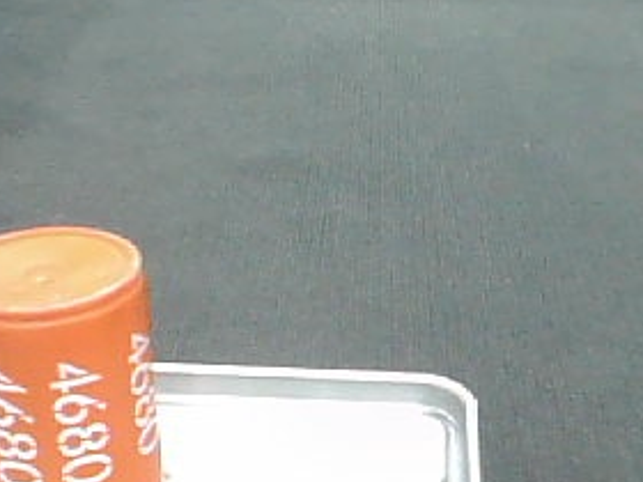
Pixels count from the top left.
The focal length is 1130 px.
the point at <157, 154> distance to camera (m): 0.572
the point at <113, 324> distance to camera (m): 0.276
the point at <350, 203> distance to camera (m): 0.521
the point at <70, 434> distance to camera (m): 0.277
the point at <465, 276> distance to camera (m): 0.454
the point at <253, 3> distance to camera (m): 0.823
